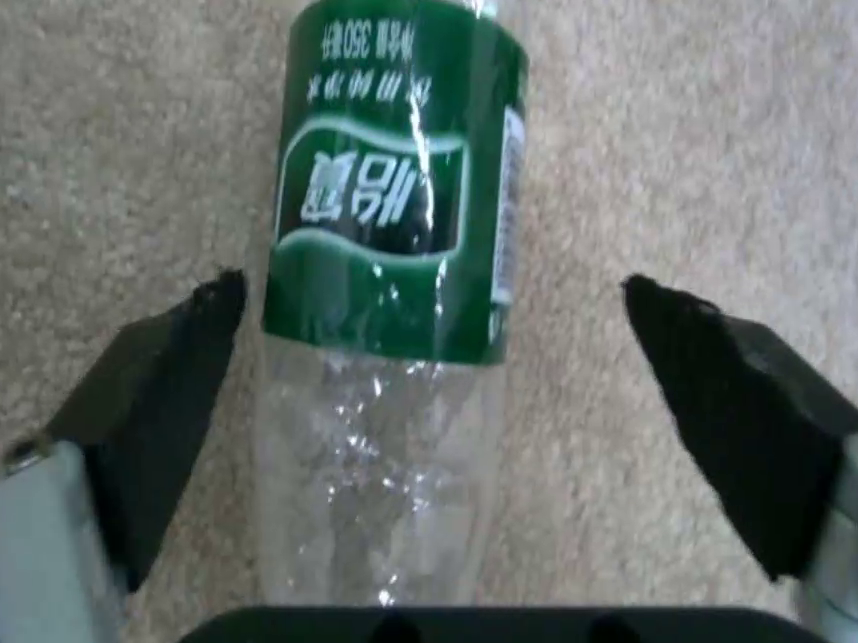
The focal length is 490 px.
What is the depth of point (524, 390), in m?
0.180
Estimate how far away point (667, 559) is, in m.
0.199
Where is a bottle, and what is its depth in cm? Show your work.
Location: (378, 423)
Edge pixels: (271, 257), (512, 276)
Size in pixels = sqrt((512 - 271)**2 + (276 - 257)**2) = 242 px
True size ~ 5.7 cm
Distance = focal length * true size / size in pixels = 490 * 5.7 / 242 = 11.5 cm
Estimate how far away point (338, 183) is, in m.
0.105
